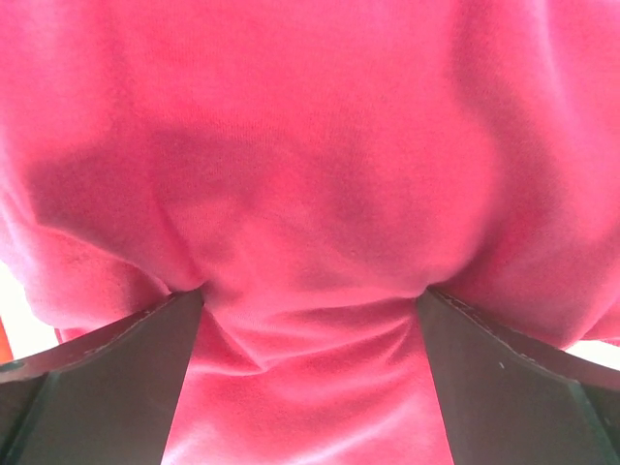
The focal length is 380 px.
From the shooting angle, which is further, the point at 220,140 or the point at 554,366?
the point at 220,140

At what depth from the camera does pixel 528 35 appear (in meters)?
0.093

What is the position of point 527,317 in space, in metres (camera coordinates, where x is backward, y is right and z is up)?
(-0.125, 0.072, -0.027)

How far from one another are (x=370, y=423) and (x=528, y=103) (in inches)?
5.27

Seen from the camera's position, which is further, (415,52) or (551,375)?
(415,52)

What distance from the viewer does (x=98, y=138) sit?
10.4 cm

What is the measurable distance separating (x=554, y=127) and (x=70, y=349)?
0.438ft

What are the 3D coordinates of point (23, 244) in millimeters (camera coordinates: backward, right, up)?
(-120, -92, -2)

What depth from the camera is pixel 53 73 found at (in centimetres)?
9.8

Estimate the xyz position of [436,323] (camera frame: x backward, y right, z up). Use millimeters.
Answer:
(-123, 41, -28)

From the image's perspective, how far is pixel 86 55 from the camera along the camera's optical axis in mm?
97

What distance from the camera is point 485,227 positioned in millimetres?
120

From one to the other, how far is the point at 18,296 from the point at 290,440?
0.166m

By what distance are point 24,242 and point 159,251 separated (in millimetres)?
43

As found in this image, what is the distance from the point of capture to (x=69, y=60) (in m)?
0.097

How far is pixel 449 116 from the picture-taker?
10.5cm

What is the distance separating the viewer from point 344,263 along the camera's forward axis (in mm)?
120

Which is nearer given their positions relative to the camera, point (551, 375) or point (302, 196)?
point (551, 375)

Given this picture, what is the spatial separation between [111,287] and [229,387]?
63mm

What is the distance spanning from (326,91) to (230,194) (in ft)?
0.135

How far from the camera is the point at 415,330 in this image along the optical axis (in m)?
0.141
